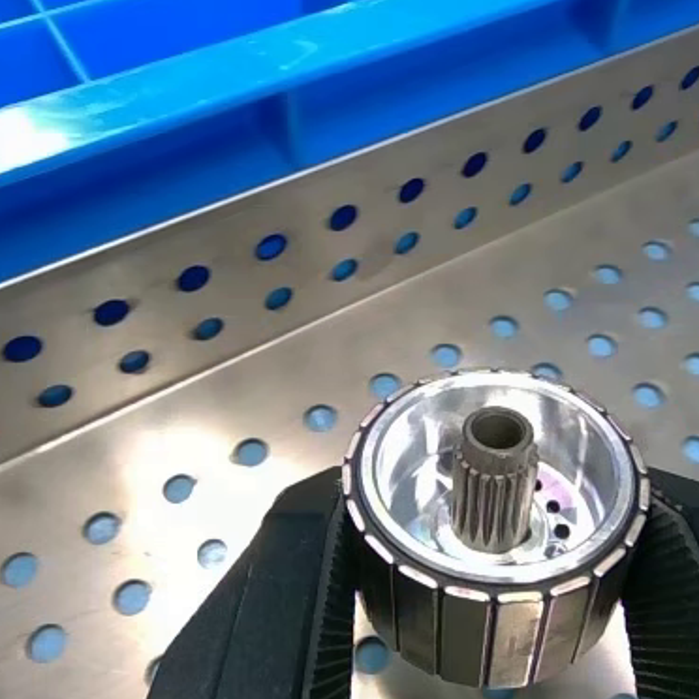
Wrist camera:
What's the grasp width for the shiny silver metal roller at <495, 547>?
0.03 meters.
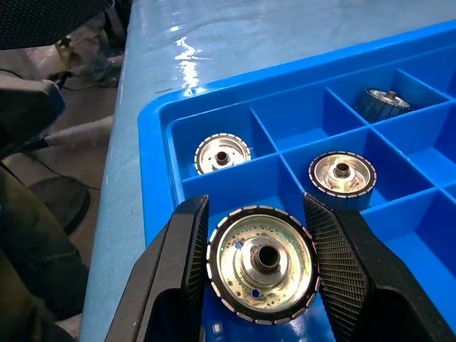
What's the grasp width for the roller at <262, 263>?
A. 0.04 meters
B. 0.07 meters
A
